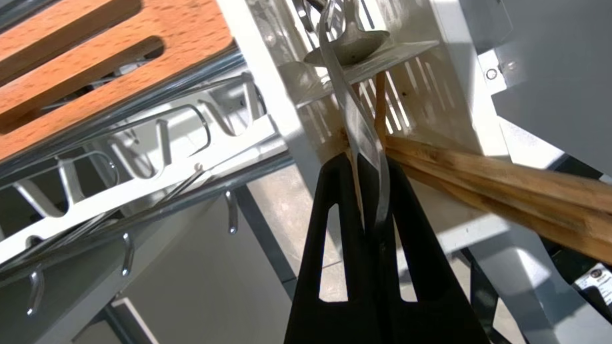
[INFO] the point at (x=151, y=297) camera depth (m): 0.461
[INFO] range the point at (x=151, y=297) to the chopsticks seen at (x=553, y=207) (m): 0.422
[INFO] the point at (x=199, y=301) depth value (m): 0.528
